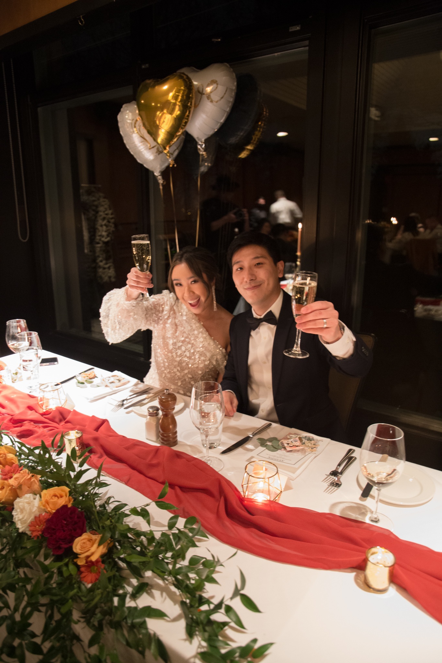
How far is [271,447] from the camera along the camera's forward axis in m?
1.39

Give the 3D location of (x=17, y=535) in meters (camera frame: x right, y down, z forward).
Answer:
(-0.42, 0.42, 0.94)

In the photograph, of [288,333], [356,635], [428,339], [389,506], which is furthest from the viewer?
[428,339]

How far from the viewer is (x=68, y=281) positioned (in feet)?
14.1

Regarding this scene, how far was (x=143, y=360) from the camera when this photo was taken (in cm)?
347

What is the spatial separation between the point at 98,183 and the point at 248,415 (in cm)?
260

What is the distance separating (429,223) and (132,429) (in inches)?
65.2

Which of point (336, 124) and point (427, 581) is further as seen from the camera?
point (336, 124)

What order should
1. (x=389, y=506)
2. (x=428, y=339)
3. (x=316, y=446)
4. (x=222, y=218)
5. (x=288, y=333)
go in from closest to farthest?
1. (x=389, y=506)
2. (x=316, y=446)
3. (x=288, y=333)
4. (x=428, y=339)
5. (x=222, y=218)

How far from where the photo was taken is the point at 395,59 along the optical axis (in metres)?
2.08

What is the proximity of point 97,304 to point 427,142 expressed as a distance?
293cm

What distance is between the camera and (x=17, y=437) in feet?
4.75

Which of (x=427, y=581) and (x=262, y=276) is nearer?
(x=427, y=581)

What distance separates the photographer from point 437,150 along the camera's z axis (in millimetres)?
2059

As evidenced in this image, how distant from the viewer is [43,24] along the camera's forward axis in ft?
9.27

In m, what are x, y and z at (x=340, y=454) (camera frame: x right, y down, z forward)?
(0.36, 0.37, 1.37)

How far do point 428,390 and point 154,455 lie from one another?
1.63 meters

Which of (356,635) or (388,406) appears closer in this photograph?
(356,635)

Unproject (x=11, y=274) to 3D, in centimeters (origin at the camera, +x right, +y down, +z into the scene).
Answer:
(-192, -52, 416)

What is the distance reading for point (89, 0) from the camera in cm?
249

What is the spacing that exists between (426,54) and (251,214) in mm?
1124

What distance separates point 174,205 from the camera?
9.86 feet

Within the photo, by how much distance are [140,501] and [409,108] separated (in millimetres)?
2062
